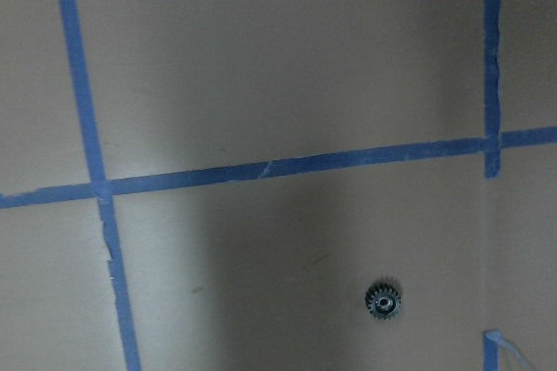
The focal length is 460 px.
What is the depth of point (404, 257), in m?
0.296
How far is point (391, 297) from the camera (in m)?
0.297
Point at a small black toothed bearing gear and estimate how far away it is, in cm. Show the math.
Location: (382, 299)
Opposite edges: (365, 300), (401, 300)
Span in the image = 401 - 365 = 36 px
True span: about 2.2 cm
Distance from the camera = focal length * true span / span in the image = 460 * 2.2 / 36 = 28.1 cm
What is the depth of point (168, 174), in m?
0.286
